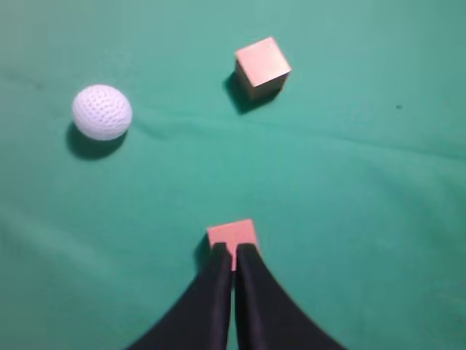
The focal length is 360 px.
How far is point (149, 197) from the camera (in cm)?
27.6
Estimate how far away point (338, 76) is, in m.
0.307
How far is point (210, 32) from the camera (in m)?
0.309
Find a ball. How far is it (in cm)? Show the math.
Location: (102, 111)
Opposite edges: (101, 84), (101, 141)
Apparent span = 141 - 84 = 57 px
Physical span ≈ 4.1 cm
Depth = focal length · physical span / apparent span = 360 · 4.1 / 57 = 25.9 cm
